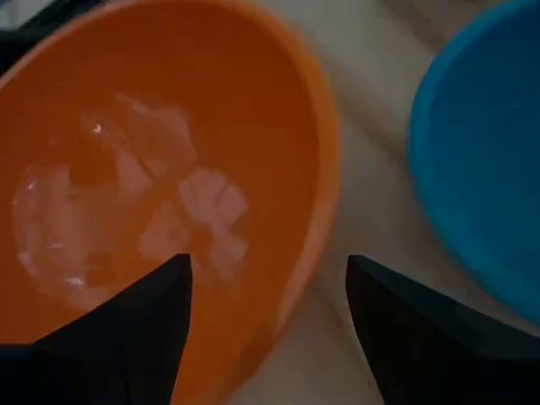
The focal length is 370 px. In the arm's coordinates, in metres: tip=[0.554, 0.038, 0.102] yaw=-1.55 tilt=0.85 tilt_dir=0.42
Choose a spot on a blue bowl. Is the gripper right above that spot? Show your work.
Blue bowl: pixel (513, 159)
Going straight down, the gripper lands at: (279, 273)
Gap right in the picture ≈ 0.096 m
Gap up in the picture ≈ 0.064 m
Picture right, in the arm's axes = (cos(yaw), sin(yaw)) = (cos(-1.55), sin(-1.55)) = (0.021, -1.000)
Picture up, in the arm's axes = (-sin(yaw), cos(yaw)) = (1.000, 0.021)
Move = gap right × picture right + gap up × picture up = 0.096 × (0.021, -1.000) + 0.064 × (1.000, 0.021) = (0.066, -0.095) m
Goal = tip + move = (0.554, 0.038) + (0.066, -0.095) = (0.620, -0.057) m
Length of the move = √(0.066² + (-0.095)²) = 0.116 m
Lined up (within 0.02 m)? 0.116 ≥ 0.02, so no
